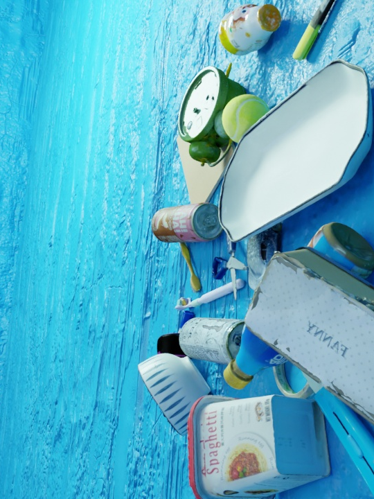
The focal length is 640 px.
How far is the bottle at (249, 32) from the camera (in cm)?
87.8
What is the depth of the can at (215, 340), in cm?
82.3
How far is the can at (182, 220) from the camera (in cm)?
97.6
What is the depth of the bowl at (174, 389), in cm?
88.0
